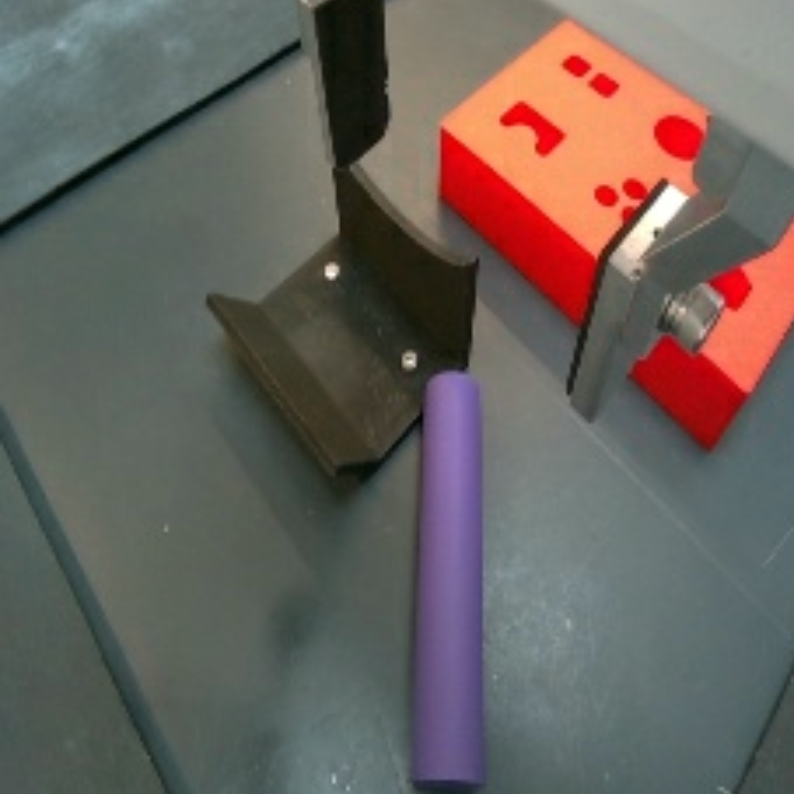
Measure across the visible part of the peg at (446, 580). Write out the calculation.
Real size ~ 3.0 cm
Opposite edges: (417, 580), (480, 580)
Size in pixels = 480 - 417 = 63 px
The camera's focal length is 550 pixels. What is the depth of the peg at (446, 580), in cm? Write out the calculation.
Distance = focal length * real size / size in pixels = 550 * 3.0 / 63 = 26.2 cm
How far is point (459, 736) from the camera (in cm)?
22.7
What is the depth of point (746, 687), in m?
0.266
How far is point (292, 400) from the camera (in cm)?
29.0
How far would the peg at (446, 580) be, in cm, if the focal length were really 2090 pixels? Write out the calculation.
Distance = focal length * real size / size in pixels = 2090 * 3.0 / 63 = 99.5 cm
